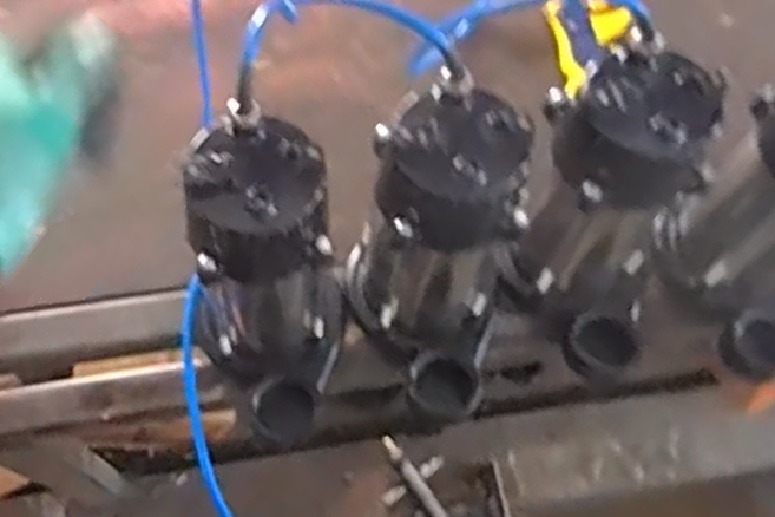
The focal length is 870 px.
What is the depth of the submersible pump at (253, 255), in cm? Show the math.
Opposite edges: (250, 107), (286, 444)
True span ≈ 23.5 cm
Apparent span = √((286 - 250)² + (444 - 107)²) = 339 px
Depth = focal length · true span / apparent span = 870 · 23.5 / 339 = 60.3 cm
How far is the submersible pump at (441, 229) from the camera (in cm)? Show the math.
Opposite edges: (484, 89), (414, 411)
True span ≈ 23.0 cm
Apparent span = √((484 - 414)² + (411 - 89)²) = 330 px
Depth = focal length · true span / apparent span = 870 · 23.0 / 330 = 60.6 cm
